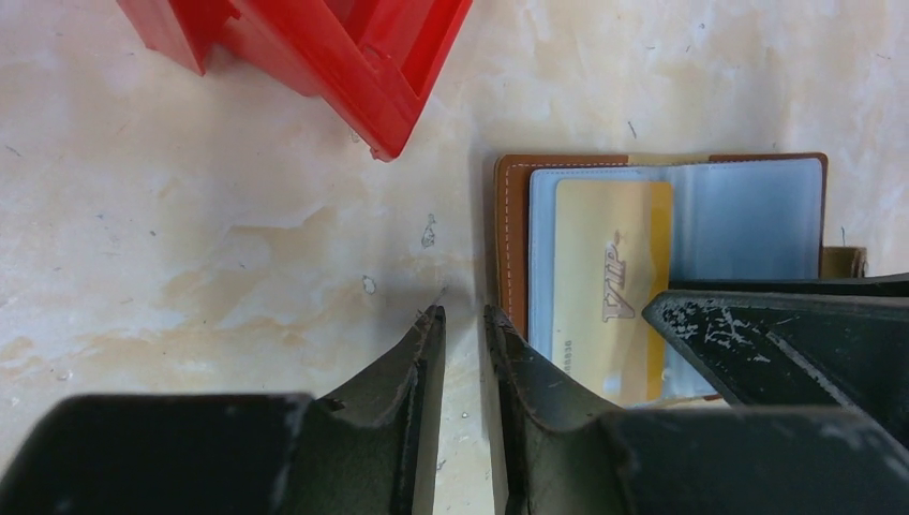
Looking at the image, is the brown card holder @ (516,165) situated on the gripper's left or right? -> The answer is right.
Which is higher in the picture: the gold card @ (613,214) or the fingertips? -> In the picture, the gold card @ (613,214) appears higher than the fingertips.
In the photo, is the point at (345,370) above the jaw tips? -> No.
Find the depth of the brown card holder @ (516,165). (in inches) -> 6.1in or so.
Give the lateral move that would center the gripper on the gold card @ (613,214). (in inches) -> 2.1in to the right, roughly.
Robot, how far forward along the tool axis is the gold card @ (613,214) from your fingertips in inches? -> That'd be 1.5in.
